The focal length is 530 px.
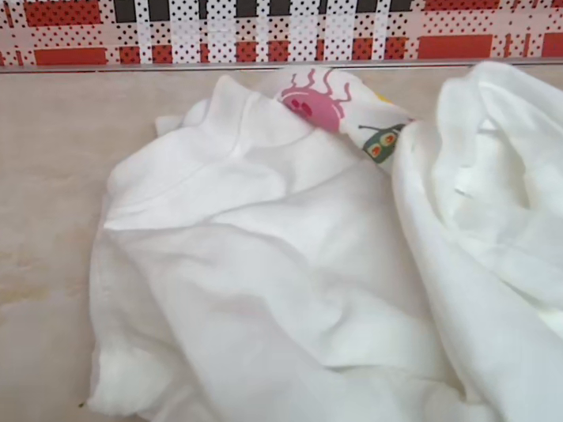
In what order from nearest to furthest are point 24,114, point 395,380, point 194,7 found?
point 395,380 < point 24,114 < point 194,7

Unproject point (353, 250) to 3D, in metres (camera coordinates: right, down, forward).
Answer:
(0.027, 0.015, 0.228)

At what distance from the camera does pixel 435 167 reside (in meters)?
0.208

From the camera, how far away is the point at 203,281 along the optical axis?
19.3 centimetres

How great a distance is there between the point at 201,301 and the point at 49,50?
14.90 inches

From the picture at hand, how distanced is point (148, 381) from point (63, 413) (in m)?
0.038

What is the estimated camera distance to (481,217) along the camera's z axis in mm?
211

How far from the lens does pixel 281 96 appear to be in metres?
0.266

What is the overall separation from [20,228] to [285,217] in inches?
6.34

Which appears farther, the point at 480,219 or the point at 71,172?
the point at 71,172

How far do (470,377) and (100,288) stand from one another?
0.537 ft

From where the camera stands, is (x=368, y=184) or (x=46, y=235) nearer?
(x=368, y=184)

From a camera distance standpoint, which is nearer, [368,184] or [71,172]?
[368,184]

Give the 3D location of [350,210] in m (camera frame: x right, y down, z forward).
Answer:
(0.028, -0.001, 0.239)

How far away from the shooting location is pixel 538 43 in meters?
0.532

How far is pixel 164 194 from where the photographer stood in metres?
0.252

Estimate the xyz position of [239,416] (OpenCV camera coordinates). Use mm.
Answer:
(-14, 57, 165)

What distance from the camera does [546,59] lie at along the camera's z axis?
0.527 meters

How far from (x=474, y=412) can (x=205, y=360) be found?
80 millimetres

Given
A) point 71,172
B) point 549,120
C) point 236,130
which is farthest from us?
point 71,172

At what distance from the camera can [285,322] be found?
194 mm

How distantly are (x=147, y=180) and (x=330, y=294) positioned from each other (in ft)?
0.338

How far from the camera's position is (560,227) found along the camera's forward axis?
0.682ft
